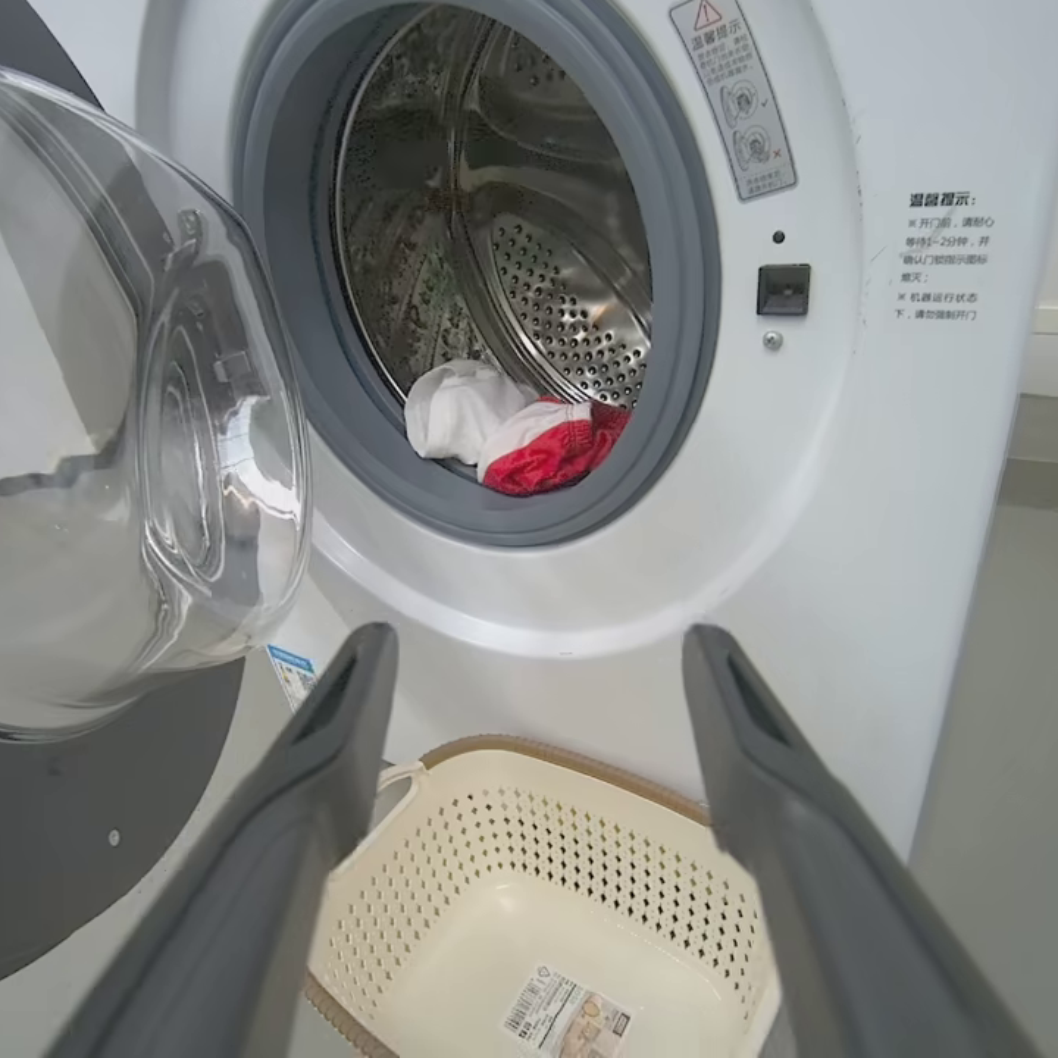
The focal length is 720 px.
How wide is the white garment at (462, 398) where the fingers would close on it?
Approx. 95 millimetres.
